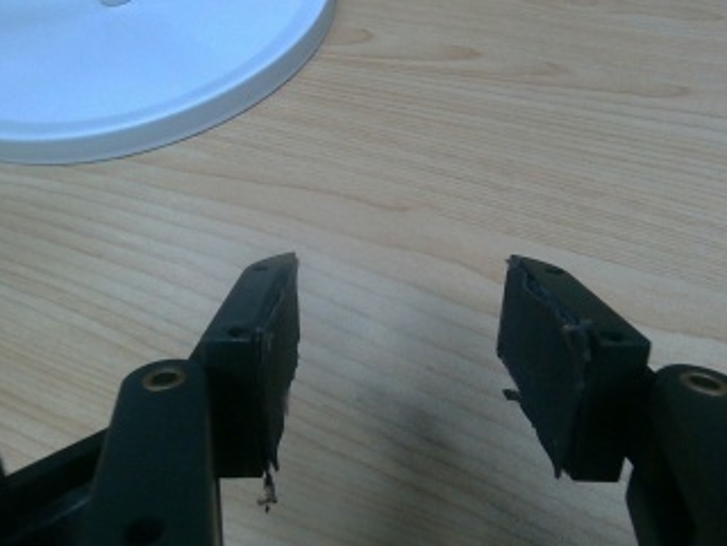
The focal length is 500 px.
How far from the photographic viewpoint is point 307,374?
0.141 m

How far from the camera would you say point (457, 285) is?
0.155m

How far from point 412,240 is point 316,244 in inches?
1.26

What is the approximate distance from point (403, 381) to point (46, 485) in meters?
0.093

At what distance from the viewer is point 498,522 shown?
0.119m

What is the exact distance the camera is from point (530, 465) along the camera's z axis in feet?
0.415

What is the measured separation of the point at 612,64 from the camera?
0.210 meters

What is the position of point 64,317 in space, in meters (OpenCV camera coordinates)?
(-0.095, 0.014, 0.154)

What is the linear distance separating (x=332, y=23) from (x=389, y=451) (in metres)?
0.197

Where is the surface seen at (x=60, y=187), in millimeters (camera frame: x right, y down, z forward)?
(-116, -32, 184)

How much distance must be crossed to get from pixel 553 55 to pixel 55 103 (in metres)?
0.209

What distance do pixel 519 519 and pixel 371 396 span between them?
1.85 inches

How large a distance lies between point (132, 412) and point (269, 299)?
0.030 m

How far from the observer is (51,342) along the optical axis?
0.149 m

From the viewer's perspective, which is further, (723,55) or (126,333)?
(723,55)

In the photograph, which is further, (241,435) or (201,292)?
(201,292)

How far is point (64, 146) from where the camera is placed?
0.605ft

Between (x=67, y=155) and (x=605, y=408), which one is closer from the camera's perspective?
(x=605, y=408)

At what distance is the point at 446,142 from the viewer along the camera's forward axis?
18.9 cm

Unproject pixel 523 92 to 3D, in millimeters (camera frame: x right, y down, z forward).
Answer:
(65, -74, 203)

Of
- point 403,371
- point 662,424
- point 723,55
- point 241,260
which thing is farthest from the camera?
point 723,55

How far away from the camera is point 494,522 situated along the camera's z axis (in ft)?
0.392

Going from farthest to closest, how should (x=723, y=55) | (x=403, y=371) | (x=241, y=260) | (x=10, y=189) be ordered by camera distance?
(x=723, y=55), (x=10, y=189), (x=241, y=260), (x=403, y=371)
